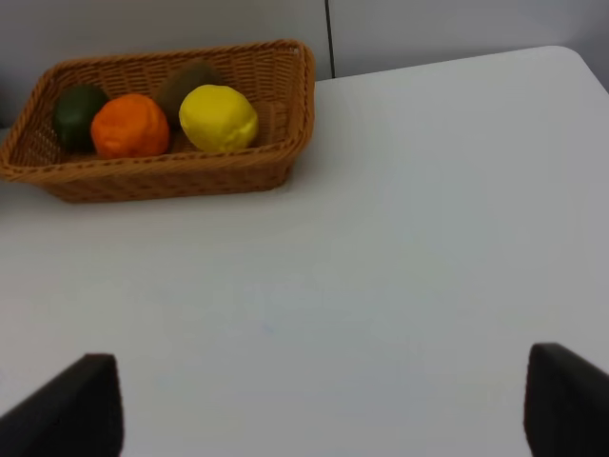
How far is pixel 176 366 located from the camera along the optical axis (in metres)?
0.44

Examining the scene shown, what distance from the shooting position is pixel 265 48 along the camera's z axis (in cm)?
63.5

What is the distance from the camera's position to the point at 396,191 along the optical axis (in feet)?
1.79

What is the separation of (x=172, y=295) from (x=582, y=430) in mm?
421

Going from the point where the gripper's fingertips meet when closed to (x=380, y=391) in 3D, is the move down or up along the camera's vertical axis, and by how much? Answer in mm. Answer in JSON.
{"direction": "down", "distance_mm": 85}

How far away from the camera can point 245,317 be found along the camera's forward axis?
0.46m

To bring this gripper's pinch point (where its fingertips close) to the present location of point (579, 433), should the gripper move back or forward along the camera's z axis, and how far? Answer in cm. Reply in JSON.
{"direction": "back", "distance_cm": 2.1}

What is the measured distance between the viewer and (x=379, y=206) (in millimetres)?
534

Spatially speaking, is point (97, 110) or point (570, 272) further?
point (97, 110)

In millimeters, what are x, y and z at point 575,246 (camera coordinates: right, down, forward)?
(221, 14, 481)

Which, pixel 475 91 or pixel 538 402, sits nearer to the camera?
pixel 538 402

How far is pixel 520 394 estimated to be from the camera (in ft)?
1.31

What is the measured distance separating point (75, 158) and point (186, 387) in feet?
1.04

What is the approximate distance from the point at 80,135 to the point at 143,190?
0.11 m

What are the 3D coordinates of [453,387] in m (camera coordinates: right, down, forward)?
(0.103, 0.111, 0.408)

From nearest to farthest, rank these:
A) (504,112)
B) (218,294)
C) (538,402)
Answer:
(538,402) < (218,294) < (504,112)

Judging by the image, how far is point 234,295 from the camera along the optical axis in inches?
18.91

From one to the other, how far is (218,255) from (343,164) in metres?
0.16

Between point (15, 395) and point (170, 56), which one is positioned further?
point (170, 56)

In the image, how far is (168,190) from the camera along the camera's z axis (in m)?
0.56

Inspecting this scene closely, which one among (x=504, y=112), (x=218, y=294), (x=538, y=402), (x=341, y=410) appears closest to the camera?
(x=538, y=402)

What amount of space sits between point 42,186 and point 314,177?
0.25 meters

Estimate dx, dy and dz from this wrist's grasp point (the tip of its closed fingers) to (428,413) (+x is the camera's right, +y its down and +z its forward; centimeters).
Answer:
(8.1, 9.5, 27.7)

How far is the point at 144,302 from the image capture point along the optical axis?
0.48 m

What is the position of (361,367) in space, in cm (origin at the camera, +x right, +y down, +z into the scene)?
(4.0, 10.1, 42.5)

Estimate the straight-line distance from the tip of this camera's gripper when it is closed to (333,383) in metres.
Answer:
0.31

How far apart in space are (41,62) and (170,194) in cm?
26.8
